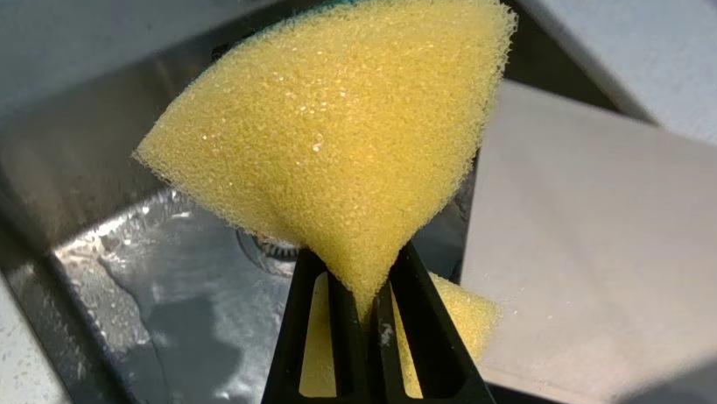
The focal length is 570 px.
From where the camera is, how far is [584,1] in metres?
0.50

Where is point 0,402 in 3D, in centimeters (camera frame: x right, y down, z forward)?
(-20.8, 11.6, 30.3)

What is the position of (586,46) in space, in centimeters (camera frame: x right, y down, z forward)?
(17.9, -12.2, 47.6)

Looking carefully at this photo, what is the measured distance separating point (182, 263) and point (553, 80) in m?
0.37

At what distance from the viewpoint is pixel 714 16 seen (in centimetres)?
51.9

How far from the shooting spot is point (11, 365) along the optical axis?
1.021 ft

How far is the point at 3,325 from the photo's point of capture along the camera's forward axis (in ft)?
1.05

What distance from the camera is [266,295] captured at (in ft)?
1.74

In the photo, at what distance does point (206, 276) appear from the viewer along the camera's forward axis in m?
0.53

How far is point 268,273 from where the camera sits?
1.776 feet

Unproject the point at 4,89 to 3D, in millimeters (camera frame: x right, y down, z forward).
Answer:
(-250, -80, 385)

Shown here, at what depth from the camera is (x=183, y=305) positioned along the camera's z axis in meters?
0.52

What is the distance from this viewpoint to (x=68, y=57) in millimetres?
408
